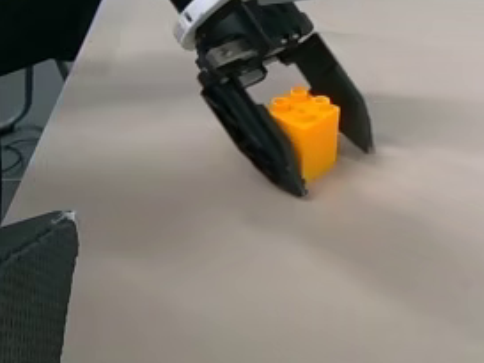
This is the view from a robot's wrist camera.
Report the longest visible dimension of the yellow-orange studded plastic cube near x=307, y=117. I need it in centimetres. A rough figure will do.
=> 5 cm.
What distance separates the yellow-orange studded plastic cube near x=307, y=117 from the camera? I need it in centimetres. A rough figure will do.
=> Its depth is about 35 cm.
